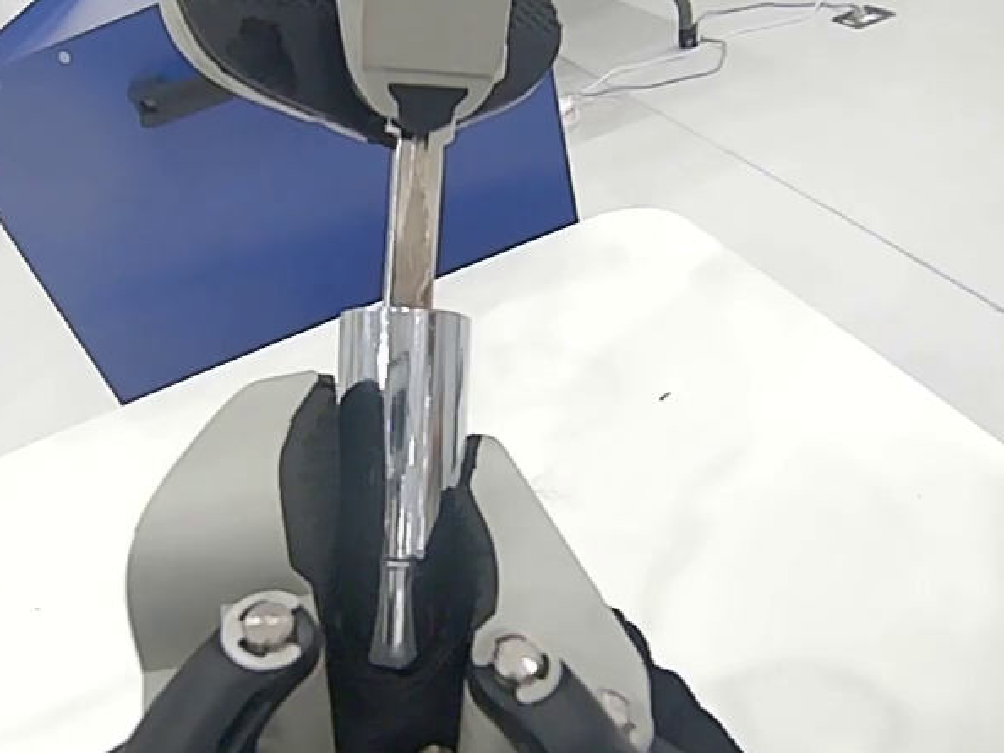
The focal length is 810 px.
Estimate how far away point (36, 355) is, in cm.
204.4
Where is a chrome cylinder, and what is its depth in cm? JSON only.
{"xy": [401, 350], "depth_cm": 10.9}
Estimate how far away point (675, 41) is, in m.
2.48
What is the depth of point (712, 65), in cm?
227.3
